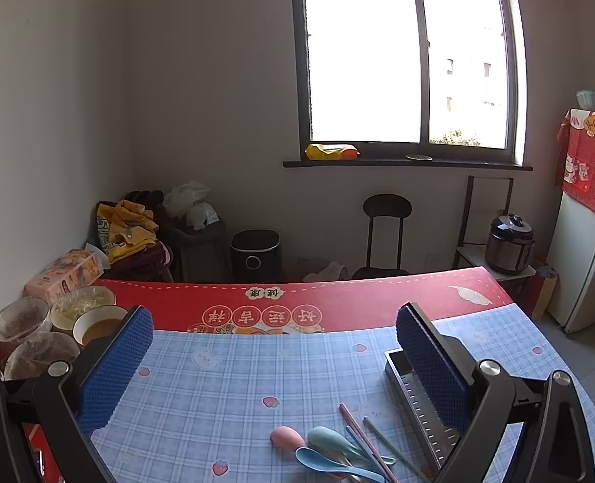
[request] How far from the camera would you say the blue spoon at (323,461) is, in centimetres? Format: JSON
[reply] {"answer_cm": 36.2}
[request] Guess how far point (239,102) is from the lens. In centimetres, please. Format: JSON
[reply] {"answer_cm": 126.1}
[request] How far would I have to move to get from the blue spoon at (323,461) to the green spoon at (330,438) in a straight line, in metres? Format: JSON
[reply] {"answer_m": 0.041}
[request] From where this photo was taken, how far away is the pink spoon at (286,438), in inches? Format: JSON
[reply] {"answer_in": 15.8}
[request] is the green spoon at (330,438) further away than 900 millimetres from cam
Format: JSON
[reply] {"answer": false}
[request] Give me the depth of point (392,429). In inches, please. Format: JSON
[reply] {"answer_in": 16.4}
